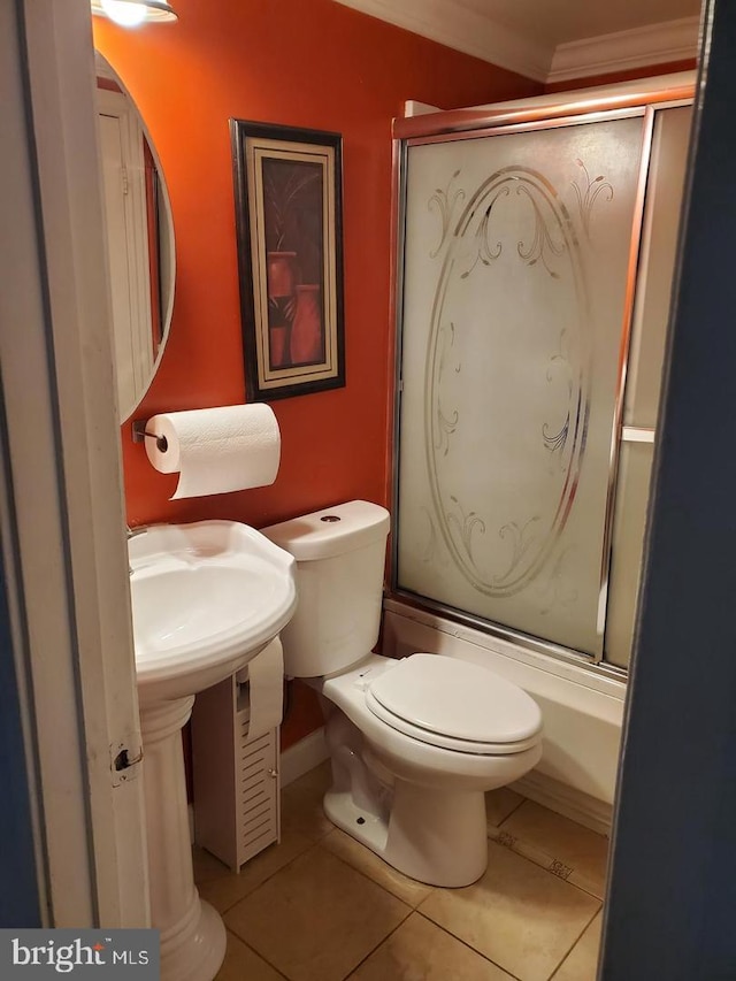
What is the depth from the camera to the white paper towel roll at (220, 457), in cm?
173.3
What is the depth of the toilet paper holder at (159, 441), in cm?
173.9
